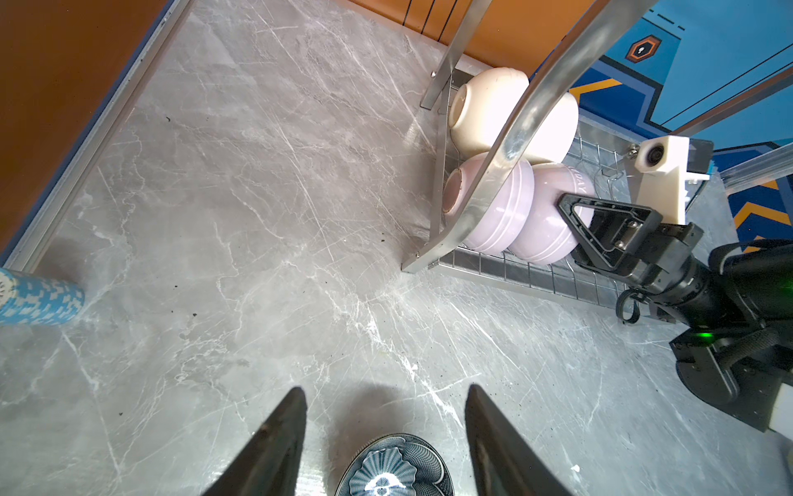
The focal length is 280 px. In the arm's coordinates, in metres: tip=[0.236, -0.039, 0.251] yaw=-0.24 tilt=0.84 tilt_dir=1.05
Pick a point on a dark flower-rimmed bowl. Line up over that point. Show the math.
Dark flower-rimmed bowl: at (395, 468)
Spot straight below the gripper: (326, 364)
Offset right in the picture ≈ 0.076 m
Offset up in the picture ≈ -0.095 m
Picture right, in the arm's axes = (cos(yaw), sin(yaw)) = (cos(-0.24), sin(-0.24)) = (0.971, -0.238)
Picture up, in the arm's axes = (-sin(yaw), cos(yaw)) = (0.238, 0.971)
Move = offset right * picture right + offset up * picture up = 0.076 * (0.971, -0.238) + (-0.095) * (0.238, 0.971) = (0.051, -0.110) m
Goal = tip + move = (0.236, -0.039) + (0.051, -0.110) = (0.287, -0.149) m
Distance to move = sqrt(0.051^2 + (-0.110)^2) = 0.121 m
Lined up to begin with (within 0.02 m)? 0.121 >= 0.02, so no
